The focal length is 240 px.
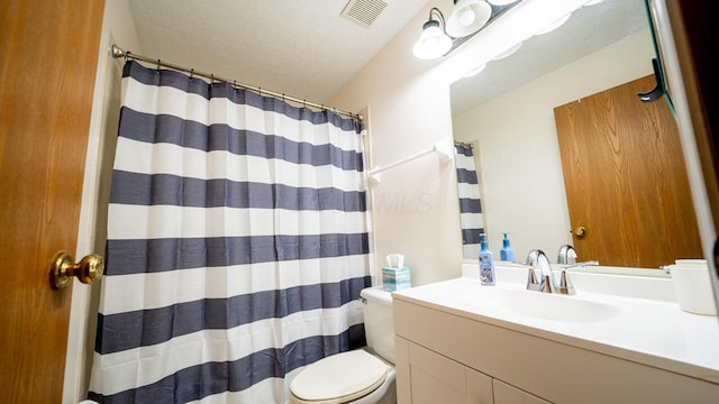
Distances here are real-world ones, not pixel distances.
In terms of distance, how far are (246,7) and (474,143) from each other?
138cm

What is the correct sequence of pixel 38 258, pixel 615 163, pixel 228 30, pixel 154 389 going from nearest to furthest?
pixel 38 258
pixel 615 163
pixel 154 389
pixel 228 30

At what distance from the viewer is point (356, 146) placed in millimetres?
1779

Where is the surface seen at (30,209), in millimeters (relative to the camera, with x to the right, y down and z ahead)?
(-497, 11, 364)

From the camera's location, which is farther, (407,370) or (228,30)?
(228,30)

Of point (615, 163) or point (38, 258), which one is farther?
point (615, 163)

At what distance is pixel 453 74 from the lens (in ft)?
3.99

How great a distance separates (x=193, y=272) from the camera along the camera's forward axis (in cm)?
113

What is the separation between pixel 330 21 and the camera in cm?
139

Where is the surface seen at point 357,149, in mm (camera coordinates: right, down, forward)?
(-12, -387, 1784)

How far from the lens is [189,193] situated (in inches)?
46.0

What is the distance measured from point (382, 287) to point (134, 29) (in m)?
2.03

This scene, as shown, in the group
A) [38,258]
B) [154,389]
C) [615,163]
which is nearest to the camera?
[38,258]

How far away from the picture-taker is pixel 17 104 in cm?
33

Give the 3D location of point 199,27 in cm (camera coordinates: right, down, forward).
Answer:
(-92, -101, 139)

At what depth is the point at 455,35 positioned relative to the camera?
1.09 m

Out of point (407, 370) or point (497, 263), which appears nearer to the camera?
point (407, 370)

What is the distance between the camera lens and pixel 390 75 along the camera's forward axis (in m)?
1.57

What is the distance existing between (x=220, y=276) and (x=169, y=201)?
421 millimetres

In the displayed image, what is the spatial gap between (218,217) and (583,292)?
1.53 meters

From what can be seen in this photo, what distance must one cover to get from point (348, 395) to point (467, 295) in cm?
59

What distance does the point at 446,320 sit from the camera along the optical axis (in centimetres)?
70

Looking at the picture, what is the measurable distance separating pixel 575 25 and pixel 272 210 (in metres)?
1.52
